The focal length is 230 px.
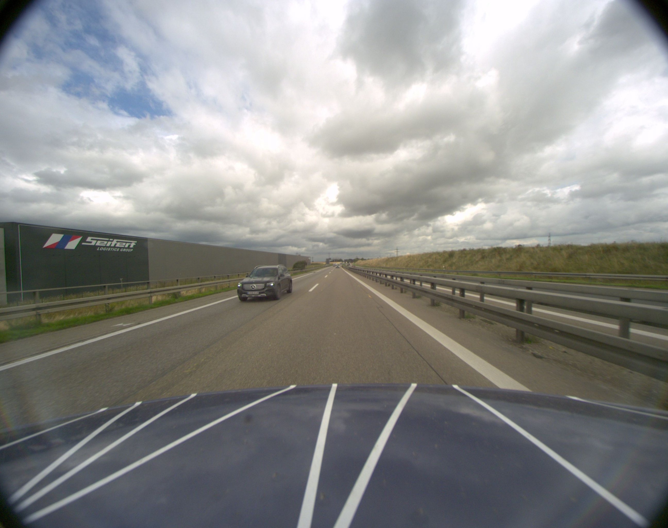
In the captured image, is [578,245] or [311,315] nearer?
[311,315]

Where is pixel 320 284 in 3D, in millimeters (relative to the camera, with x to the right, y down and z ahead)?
(-1333, 1560, 20803)

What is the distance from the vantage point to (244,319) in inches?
301

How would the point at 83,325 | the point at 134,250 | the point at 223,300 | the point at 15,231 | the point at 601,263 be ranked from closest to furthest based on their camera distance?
the point at 83,325 → the point at 223,300 → the point at 601,263 → the point at 15,231 → the point at 134,250

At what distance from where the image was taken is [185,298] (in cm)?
1335

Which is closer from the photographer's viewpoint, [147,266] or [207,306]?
[207,306]

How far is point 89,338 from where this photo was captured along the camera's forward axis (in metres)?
6.21

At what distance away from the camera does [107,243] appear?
205ft

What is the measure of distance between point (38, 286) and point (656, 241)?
9837 cm

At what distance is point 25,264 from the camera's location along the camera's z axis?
152ft

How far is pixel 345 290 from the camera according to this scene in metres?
14.7

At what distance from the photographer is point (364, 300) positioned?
34.6ft

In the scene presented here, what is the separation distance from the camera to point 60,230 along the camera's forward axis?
52.2 m

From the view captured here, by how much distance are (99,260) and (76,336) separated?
7592cm

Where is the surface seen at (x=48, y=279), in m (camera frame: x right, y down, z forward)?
(-61.12, 2.71, 49.99)

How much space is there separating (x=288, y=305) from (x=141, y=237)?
86033 millimetres

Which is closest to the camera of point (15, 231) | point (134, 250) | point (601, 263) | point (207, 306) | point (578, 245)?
point (207, 306)

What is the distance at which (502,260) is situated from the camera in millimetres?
41567

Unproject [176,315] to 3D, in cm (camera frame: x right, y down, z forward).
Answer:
(-607, 186, 897)

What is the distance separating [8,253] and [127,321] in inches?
2679

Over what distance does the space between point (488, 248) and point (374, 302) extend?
2032 inches

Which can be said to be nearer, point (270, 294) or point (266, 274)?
point (270, 294)

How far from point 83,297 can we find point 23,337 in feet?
150
